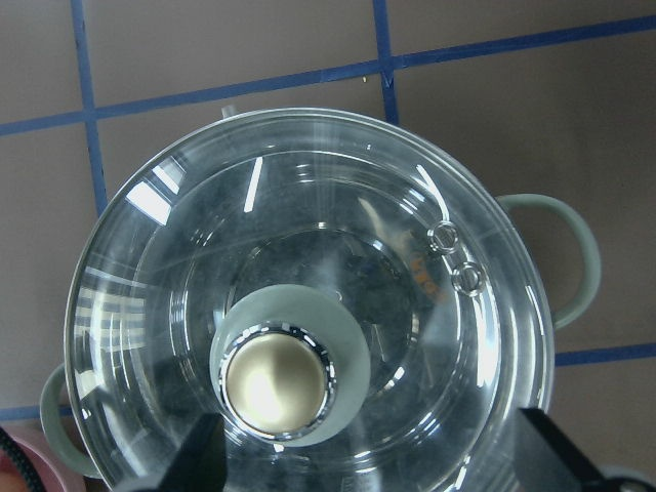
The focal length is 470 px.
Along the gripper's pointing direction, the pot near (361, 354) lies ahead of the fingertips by 4.6 centimeters.
